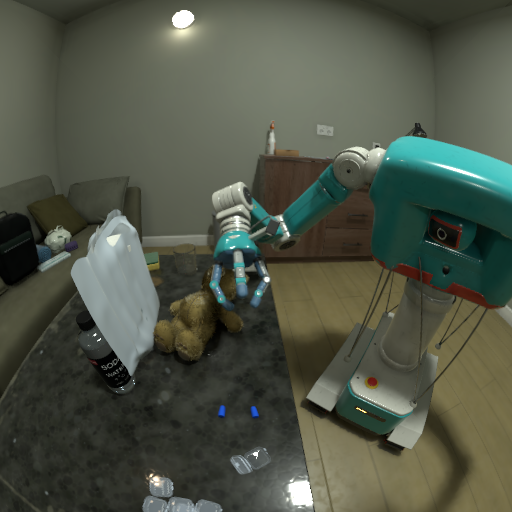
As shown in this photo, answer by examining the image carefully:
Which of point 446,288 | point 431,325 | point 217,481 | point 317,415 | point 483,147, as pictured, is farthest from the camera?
point 483,147

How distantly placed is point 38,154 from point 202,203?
1722mm

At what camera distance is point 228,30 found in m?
1.170

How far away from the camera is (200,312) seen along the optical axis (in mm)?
486

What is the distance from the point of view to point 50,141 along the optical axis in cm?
132.6

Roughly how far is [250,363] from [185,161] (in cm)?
169.2

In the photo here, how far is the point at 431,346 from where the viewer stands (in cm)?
89.3

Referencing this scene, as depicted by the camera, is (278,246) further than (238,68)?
No

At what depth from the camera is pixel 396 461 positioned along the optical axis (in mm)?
435

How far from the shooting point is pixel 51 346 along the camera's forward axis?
15.65 inches

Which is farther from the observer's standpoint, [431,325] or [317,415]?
[317,415]

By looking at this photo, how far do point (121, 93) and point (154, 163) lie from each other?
2.479 feet

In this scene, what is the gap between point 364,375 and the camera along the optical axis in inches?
22.79

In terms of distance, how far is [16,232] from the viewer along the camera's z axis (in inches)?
25.04

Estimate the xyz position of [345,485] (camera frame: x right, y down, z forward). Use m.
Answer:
(0.283, 0.727, 0.404)

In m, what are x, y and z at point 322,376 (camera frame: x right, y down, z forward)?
(0.237, 0.430, 0.702)

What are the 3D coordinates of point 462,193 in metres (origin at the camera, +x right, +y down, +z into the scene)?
(0.359, -0.109, 0.264)

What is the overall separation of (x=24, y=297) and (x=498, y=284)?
5.156 feet

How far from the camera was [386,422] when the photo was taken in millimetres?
468

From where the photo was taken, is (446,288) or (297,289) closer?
(446,288)

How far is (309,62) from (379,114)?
2.539ft

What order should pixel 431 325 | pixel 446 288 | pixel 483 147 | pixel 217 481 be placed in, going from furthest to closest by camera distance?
pixel 483 147 > pixel 431 325 > pixel 446 288 > pixel 217 481

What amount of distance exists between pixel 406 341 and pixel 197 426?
597mm
